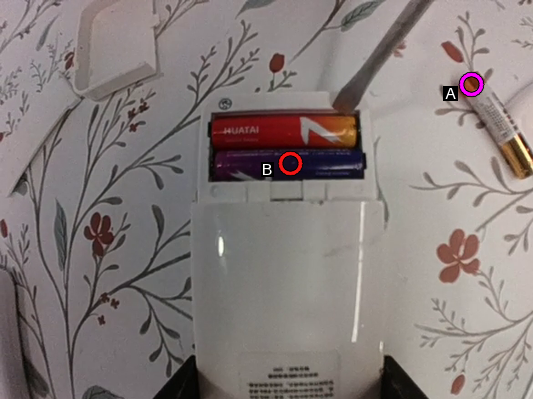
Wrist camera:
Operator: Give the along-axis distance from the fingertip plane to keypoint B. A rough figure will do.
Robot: 22 mm
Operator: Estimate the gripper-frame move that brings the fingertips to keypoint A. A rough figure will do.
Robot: right 65 mm, up 90 mm, forward 40 mm
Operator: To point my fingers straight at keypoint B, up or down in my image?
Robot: up
